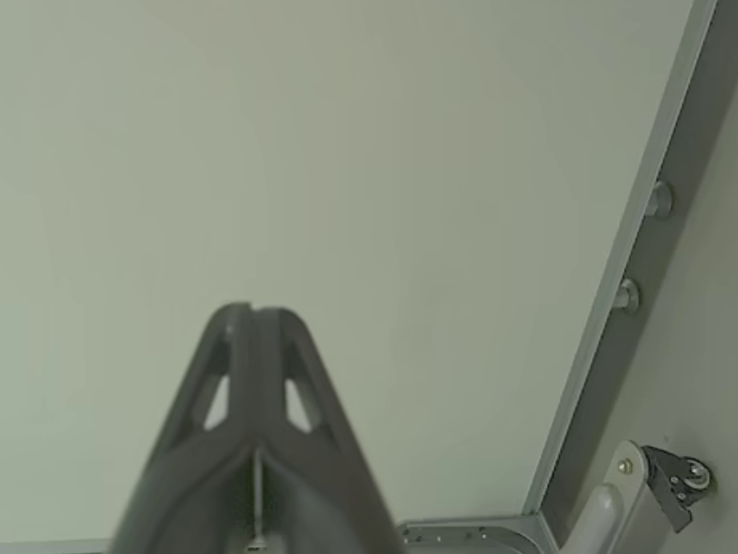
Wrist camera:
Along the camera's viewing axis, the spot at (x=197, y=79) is 60.7 cm out.
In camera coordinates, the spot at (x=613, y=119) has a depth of 71.3 cm.
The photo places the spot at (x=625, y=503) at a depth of 79.4 cm.
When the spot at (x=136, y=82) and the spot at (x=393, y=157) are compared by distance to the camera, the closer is the spot at (x=136, y=82).
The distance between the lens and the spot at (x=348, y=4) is 60.3 cm.
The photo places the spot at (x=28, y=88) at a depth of 57.3 cm.
